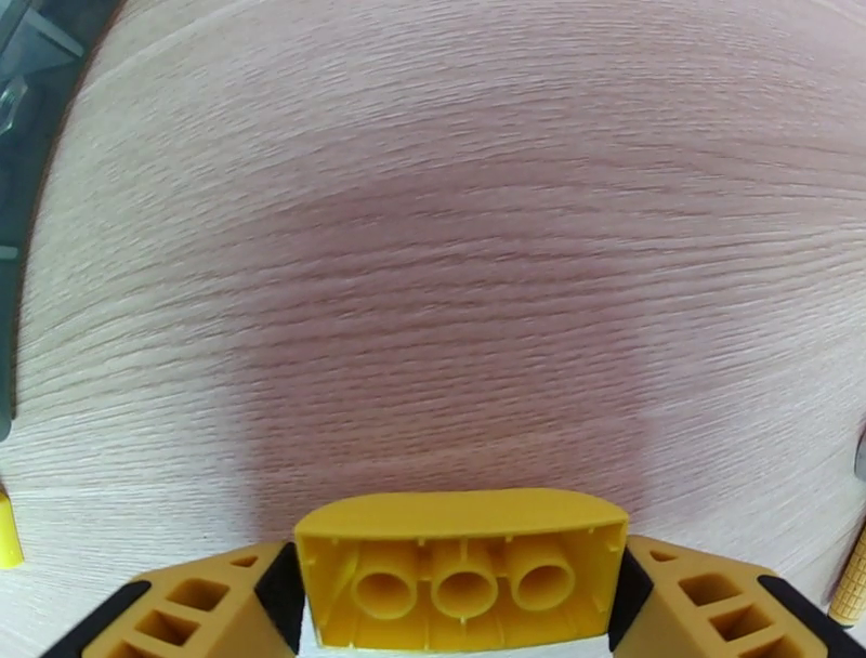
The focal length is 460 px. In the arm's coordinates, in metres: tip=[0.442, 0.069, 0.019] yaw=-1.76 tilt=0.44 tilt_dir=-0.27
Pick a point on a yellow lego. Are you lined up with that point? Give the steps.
Yellow lego: pixel (459, 564)
Spot straight below the gripper: (457, 567)
Offset right in the image ≈ -0.001 m
Offset up in the image ≈ 0.008 m
Image right, in the arm's axes = (cos(yaw), sin(yaw)) = (cos(-1.76), sin(-1.76)) = (-0.188, -0.982)
Image up, in the arm's axes = (-sin(yaw), cos(yaw)) = (0.982, -0.188)
Move = offset right * image right + offset up * image up = -0.001 * (-0.188, -0.982) + 0.008 * (0.982, -0.188) = (0.008, -0.001) m
Goal = tip + move = (0.442, 0.069) + (0.008, -0.001) = (0.450, 0.068) m
Length of the move = sqrt(0.008^2 + (-0.001)^2) = 0.008 m
Lined up (within 0.02 m)? 0.008 < 0.02, so yes
